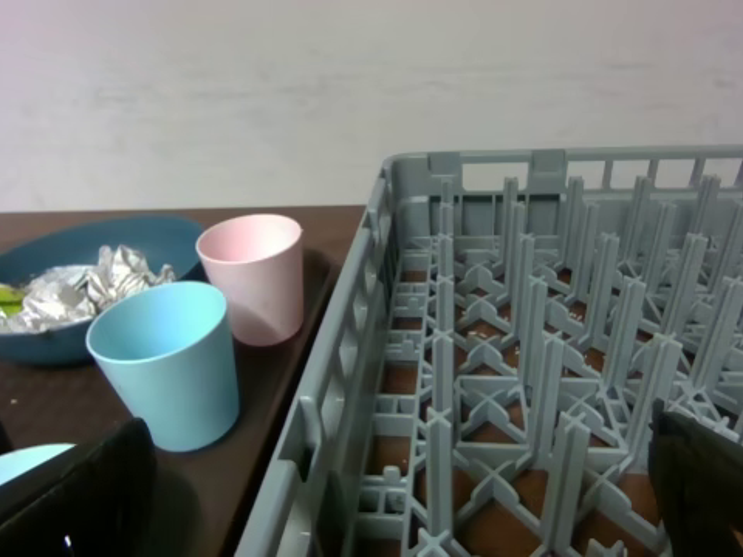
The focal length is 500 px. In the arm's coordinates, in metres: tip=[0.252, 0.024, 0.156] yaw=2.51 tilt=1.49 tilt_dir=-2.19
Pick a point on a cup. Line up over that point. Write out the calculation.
Cup: pixel (146, 364)
Where the gripper would land: below the image
Error right in the image ≈ -0.132 m
Error up in the image ≈ 0.133 m
Image right, in the arm's axes = (cos(yaw), sin(yaw)) = (cos(2.51), sin(2.51)) = (-0.807, 0.590)
Image up, in the arm's axes = (-sin(yaw), cos(yaw)) = (-0.590, -0.807)
Move = error right × image right + error up × image up = -0.132 × (-0.807, 0.590) + 0.133 × (-0.590, -0.807) = (0.028, -0.185) m
Target = tip + move = (0.252, 0.024) + (0.028, -0.185) = (0.280, -0.161) m
Distance to move = √(0.028² + (-0.185)²) = 0.187 m
Lined up to begin with (within 0.02 m)? 0.187 ≥ 0.02, so no
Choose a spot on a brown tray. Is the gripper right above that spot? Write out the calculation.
Brown tray: pixel (41, 404)
Where the gripper would land: below the image
Error right in the image ≈ -0.260 m
Error up in the image ≈ 0.191 m
Image right, in the arm's axes = (cos(yaw), sin(yaw)) = (cos(2.51), sin(2.51)) = (-0.807, 0.590)
Image up, in the arm's axes = (-sin(yaw), cos(yaw)) = (-0.590, -0.807)
Move = error right × image right + error up × image up = -0.260 × (-0.807, 0.590) + 0.191 × (-0.590, -0.807) = (0.097, -0.308) m
Target = tip + move = (0.252, 0.024) + (0.097, -0.308) = (0.349, -0.284) m
Distance to move = √(0.097² + (-0.308)²) = 0.323 m
Lined up (within 0.02 m)? 0.323 ≥ 0.02, so no
